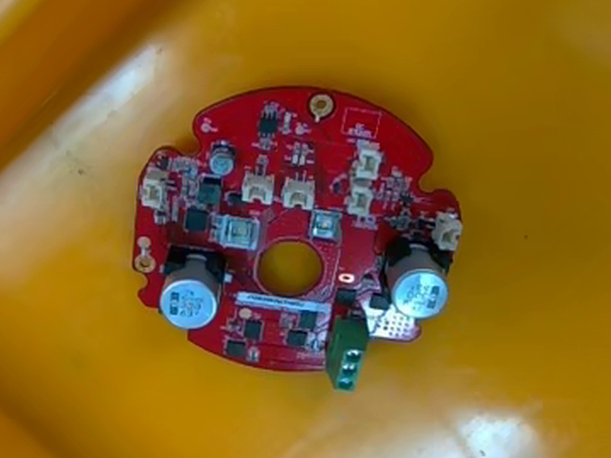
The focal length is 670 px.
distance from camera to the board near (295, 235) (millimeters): 190
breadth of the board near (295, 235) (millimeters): 87
